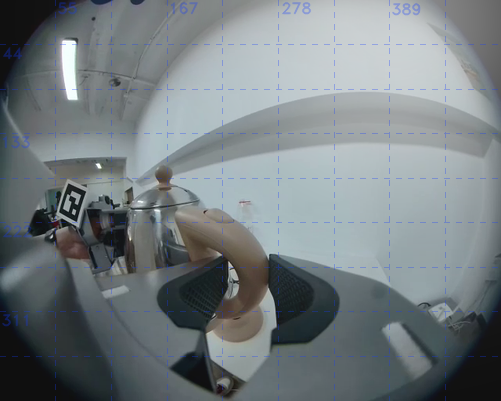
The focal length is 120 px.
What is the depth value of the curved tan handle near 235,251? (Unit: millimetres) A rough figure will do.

80 millimetres

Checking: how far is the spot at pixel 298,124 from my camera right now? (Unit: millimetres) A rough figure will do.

518 millimetres

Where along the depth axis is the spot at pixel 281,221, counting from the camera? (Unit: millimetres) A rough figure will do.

654 millimetres

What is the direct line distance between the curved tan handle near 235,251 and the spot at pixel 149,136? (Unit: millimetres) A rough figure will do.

2167 millimetres

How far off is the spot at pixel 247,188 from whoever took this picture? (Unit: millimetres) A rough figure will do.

737 millimetres

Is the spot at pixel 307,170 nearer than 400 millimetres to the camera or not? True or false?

False

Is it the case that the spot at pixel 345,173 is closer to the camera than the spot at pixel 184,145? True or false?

True

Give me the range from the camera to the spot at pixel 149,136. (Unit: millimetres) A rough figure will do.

1315 millimetres

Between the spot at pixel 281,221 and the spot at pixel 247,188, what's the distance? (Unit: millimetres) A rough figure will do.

282 millimetres

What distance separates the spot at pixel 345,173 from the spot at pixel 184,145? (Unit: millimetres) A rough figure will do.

1070 millimetres

